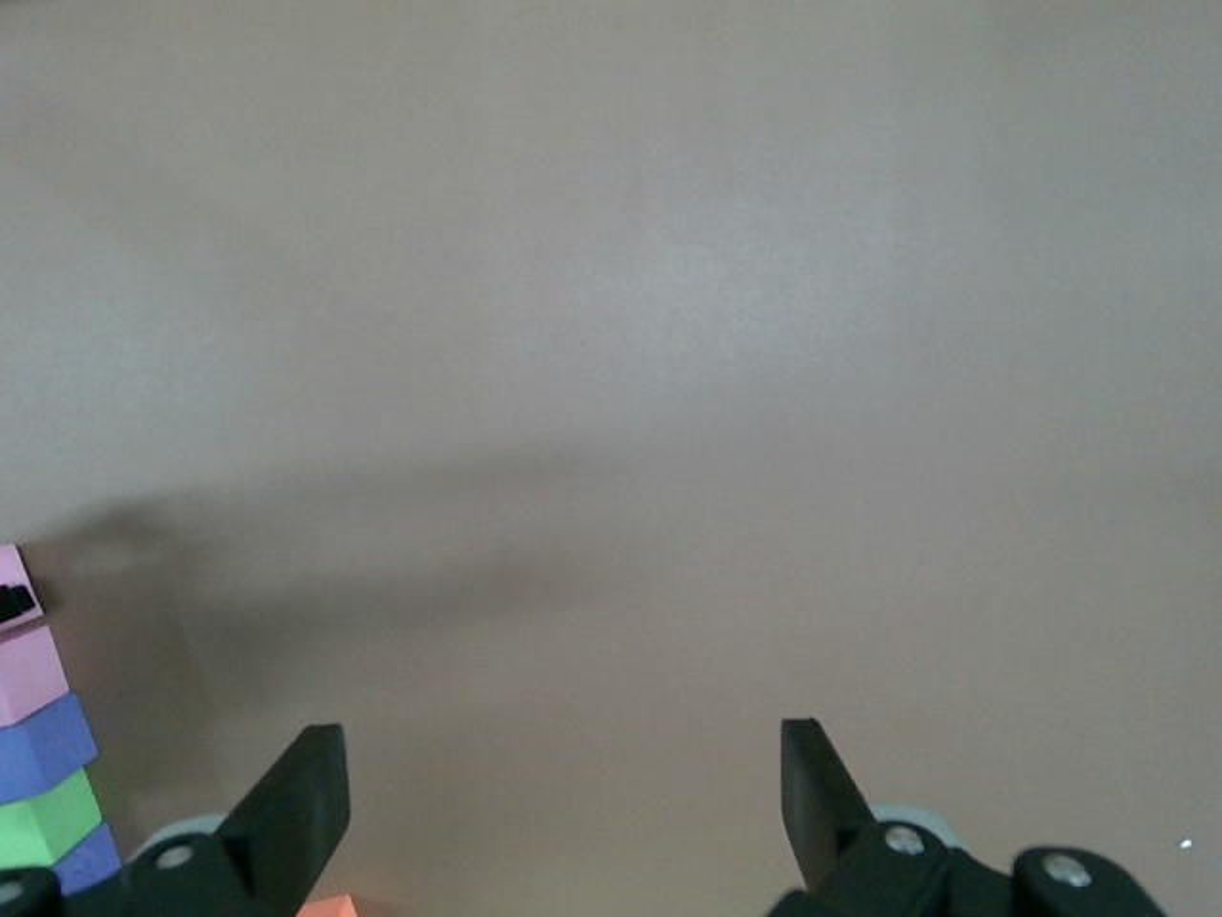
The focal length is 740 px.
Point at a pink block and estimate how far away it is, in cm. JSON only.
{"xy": [27, 675], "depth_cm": 58.2}
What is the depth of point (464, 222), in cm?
58.2
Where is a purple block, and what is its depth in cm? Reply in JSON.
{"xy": [41, 747], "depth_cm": 57.9}
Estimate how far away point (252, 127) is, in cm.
57.0
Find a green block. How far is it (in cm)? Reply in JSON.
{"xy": [48, 812], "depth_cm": 58.8}
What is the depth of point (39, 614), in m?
0.609
